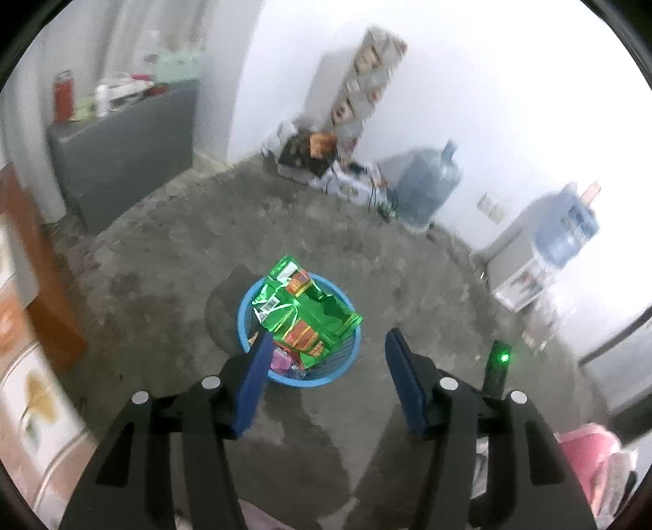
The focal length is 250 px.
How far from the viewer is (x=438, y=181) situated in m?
1.024

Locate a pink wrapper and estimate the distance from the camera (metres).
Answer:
(281, 361), 0.532 metres

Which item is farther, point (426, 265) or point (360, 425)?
point (426, 265)

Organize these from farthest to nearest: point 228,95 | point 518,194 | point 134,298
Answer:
point 518,194 > point 228,95 > point 134,298

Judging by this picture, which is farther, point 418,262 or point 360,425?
point 418,262

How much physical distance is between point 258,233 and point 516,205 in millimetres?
1336

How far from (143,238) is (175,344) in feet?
1.273

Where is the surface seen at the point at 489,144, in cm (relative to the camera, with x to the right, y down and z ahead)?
(81.8, -65.2, 93.1)

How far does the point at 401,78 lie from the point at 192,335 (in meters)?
1.349

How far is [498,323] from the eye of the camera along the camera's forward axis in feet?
3.550

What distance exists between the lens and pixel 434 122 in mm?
985

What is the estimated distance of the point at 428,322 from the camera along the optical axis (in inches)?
35.52

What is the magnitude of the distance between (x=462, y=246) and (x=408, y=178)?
0.565 meters

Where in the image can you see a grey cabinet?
(122,163)

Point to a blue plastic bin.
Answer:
(326, 380)

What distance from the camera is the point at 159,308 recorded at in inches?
22.36

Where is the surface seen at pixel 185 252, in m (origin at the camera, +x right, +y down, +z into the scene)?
(-0.438, -0.070, 0.694)

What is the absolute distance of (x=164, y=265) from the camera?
0.642 m

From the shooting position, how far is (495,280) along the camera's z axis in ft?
3.981

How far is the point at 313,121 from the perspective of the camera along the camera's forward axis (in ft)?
4.065
